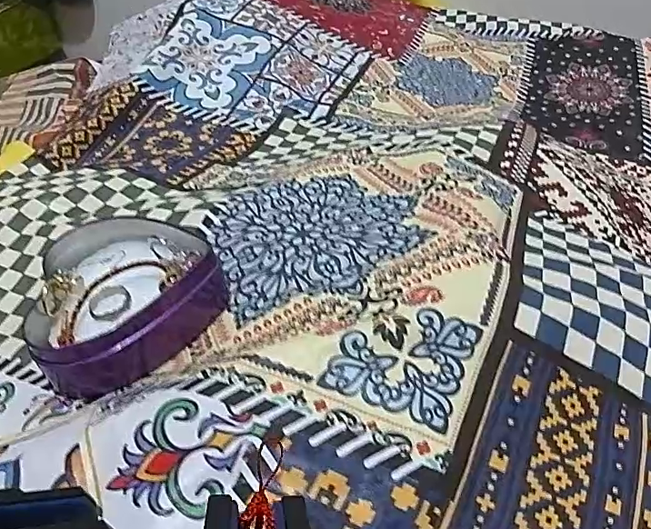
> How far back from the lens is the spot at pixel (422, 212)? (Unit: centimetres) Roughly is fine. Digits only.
31
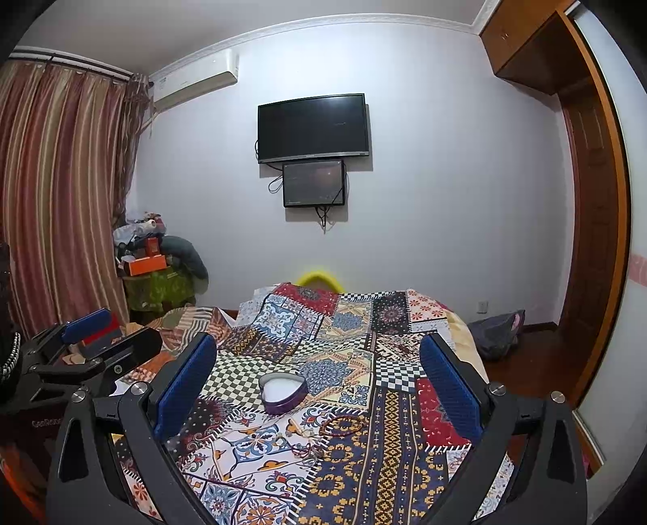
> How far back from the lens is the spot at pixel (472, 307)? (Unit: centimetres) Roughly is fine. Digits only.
154
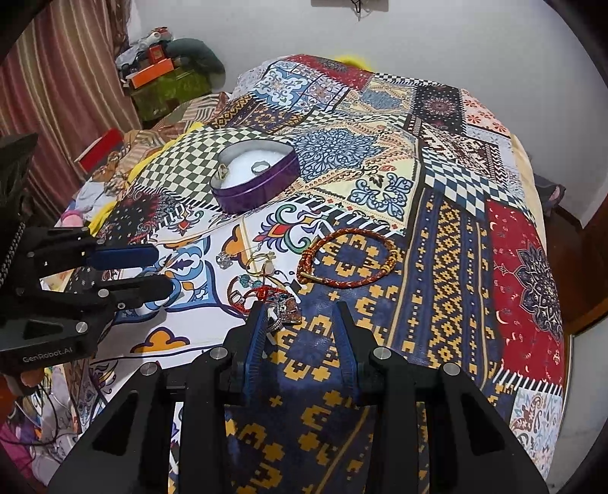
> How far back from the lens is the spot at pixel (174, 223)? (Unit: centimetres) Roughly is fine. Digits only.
25
